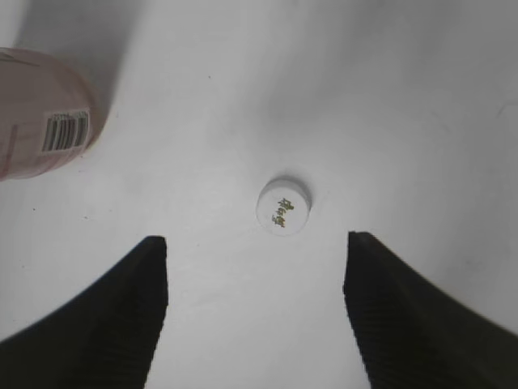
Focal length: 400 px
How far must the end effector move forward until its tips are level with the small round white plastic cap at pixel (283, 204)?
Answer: 6.9 cm
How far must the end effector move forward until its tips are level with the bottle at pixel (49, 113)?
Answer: 6.7 cm
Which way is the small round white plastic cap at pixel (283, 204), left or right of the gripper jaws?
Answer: right
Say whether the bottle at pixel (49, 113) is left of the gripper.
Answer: yes
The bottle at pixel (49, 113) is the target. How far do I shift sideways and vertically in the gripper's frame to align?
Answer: 8.6 cm to the left, then 2.9 cm up
